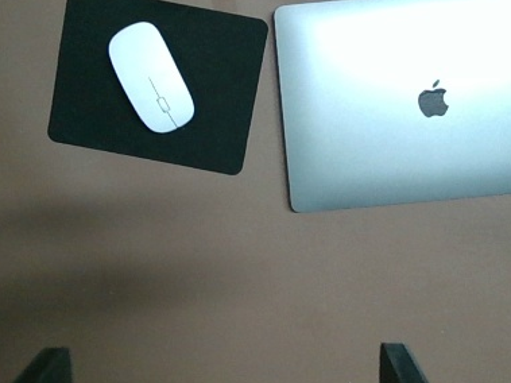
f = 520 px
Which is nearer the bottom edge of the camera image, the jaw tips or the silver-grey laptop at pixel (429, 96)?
the jaw tips
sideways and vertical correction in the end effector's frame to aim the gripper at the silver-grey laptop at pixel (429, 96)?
0.180 m to the right / 0.094 m up
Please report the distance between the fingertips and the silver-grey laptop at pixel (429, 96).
0.426 m
